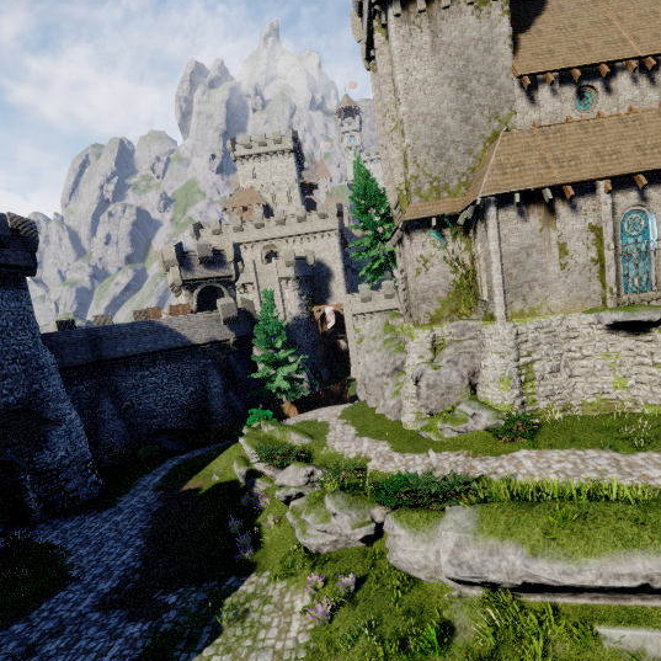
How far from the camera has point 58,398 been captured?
24413 millimetres

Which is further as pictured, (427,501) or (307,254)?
(307,254)

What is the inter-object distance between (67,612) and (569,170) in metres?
26.7

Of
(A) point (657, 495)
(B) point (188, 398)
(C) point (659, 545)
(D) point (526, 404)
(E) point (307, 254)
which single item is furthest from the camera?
(E) point (307, 254)

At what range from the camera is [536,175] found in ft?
57.2

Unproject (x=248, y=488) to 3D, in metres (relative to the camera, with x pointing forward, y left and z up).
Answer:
(20.45, 4.33, -8.33)

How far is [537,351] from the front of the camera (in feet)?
57.2

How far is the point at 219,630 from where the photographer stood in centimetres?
1162

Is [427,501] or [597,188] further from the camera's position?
[597,188]

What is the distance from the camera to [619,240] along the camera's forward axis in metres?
17.6

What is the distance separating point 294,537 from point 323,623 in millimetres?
4185

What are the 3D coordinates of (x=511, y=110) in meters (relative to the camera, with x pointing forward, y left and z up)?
(20.26, -9.18, 11.10)

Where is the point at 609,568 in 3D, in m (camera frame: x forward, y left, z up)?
(7.56, -5.68, -4.84)

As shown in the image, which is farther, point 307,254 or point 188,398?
point 307,254

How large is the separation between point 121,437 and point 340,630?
25.7 m

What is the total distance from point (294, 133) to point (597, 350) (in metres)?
62.5

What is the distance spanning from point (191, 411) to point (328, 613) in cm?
2598

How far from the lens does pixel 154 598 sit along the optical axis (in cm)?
1390

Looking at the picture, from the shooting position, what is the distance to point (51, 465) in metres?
23.0

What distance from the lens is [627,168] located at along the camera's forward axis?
17.0 metres

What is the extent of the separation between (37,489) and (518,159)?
3025 cm

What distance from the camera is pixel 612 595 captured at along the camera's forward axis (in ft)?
26.1

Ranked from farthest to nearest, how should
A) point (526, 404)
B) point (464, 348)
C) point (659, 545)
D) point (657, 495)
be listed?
1. point (464, 348)
2. point (526, 404)
3. point (657, 495)
4. point (659, 545)
